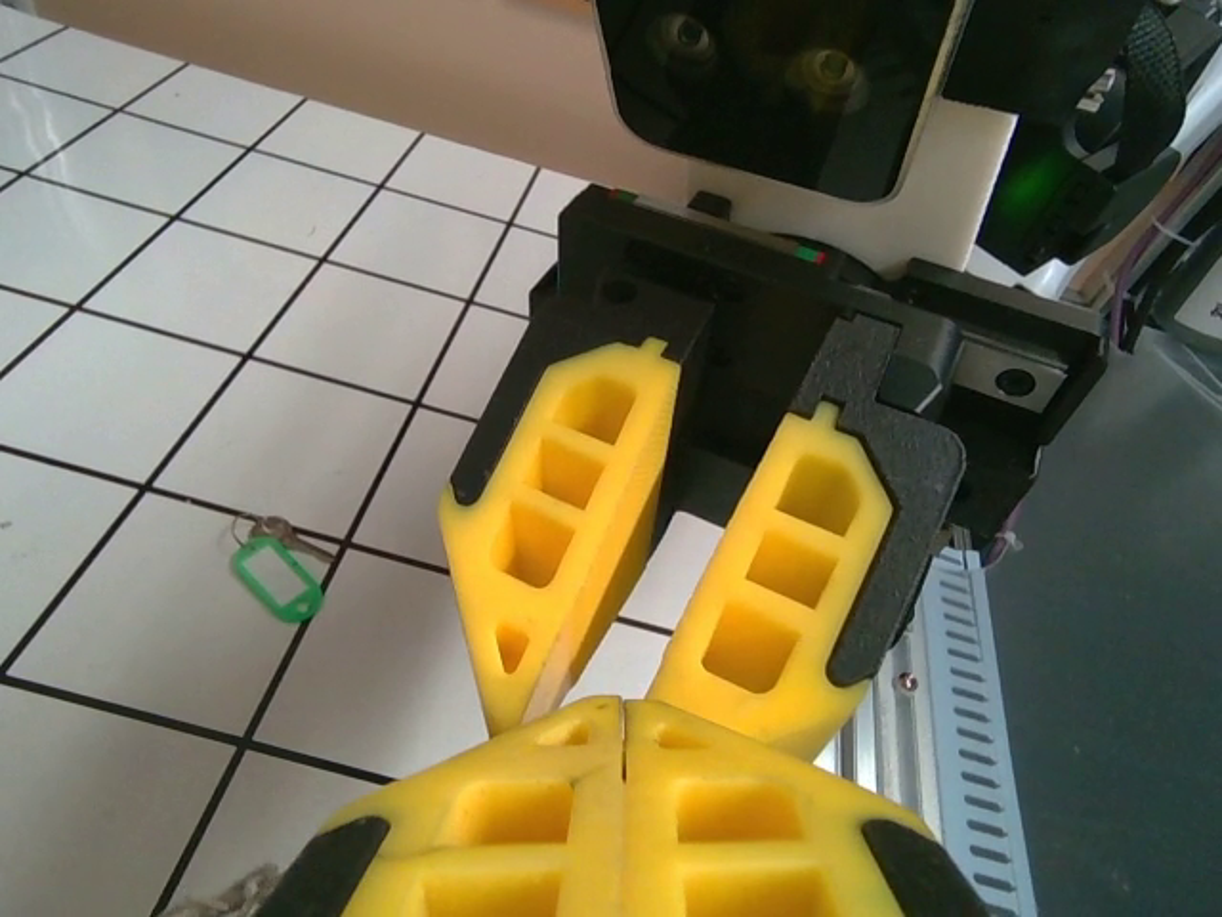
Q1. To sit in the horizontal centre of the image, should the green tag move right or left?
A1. right

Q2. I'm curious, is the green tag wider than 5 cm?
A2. No.

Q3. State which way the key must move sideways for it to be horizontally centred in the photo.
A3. right

